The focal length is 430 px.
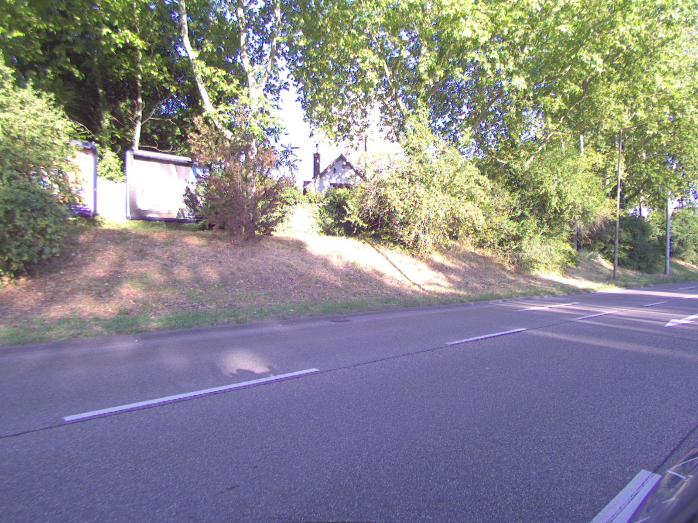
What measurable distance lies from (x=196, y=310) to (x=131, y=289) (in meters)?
2.22

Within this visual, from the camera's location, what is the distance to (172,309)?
33.7 feet

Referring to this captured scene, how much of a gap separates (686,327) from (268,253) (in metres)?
12.0

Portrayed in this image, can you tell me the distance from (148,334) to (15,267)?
14.3ft

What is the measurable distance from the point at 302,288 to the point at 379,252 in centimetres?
682

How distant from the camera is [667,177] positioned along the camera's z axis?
38418 millimetres

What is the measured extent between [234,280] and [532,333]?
27.5 ft

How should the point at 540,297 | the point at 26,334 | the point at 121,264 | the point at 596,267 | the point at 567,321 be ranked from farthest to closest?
the point at 596,267, the point at 540,297, the point at 121,264, the point at 567,321, the point at 26,334

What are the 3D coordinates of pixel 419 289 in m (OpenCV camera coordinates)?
(2.63, 1.01, 16.50)

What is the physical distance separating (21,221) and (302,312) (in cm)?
629

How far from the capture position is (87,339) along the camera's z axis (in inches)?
289

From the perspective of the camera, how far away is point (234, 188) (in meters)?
15.2

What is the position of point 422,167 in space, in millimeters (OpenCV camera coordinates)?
(3237, -4004, 19123)

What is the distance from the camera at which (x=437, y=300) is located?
47.1ft

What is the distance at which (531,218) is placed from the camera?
2445 centimetres

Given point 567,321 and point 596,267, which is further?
point 596,267

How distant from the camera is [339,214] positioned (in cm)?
2587

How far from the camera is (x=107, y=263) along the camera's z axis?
38.9 feet

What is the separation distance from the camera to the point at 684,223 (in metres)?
53.3

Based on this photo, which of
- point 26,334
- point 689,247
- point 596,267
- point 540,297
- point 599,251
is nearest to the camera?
point 26,334

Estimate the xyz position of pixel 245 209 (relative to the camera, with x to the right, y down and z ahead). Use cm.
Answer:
(-367, -176, 1516)

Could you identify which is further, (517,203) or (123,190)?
(517,203)

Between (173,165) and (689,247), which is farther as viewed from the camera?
(689,247)
